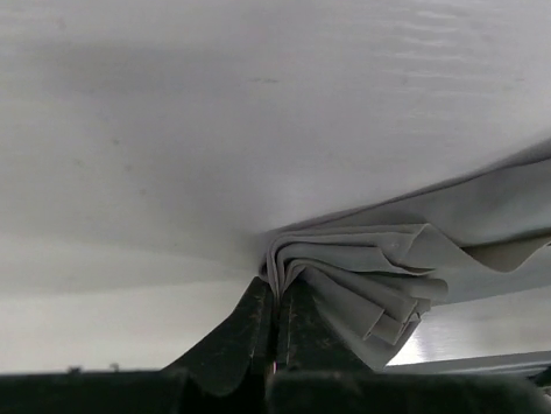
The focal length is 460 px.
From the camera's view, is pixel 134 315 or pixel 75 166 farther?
pixel 134 315

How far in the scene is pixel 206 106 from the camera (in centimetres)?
9.2

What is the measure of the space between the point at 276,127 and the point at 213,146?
14mm

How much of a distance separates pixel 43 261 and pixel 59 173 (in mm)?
41

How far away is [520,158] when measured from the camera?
0.117 m

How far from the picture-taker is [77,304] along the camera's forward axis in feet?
0.513

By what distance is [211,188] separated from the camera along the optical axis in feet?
0.372

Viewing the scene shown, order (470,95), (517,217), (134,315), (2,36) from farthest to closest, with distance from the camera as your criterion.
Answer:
1. (134,315)
2. (517,217)
3. (470,95)
4. (2,36)

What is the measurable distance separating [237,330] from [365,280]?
0.209ft

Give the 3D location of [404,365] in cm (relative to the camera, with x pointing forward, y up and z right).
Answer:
(27.3, -9.8, 8.0)

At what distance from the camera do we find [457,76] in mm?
93

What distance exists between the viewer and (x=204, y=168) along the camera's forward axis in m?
0.107

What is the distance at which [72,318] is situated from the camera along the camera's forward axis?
0.166 metres

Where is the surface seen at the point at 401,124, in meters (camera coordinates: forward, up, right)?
(0.103, 0.019, 0.028)

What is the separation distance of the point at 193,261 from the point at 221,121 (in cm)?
5.9

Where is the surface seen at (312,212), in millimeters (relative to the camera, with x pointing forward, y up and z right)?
(127, -2, 11)

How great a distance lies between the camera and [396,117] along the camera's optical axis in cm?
10.1

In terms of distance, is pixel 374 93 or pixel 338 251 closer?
pixel 374 93

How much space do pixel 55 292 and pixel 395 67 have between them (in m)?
0.123

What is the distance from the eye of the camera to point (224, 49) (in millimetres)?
82

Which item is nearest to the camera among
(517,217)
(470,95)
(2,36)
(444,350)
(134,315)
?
(2,36)

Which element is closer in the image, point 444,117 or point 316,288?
point 444,117

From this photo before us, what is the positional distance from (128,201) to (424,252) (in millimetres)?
86
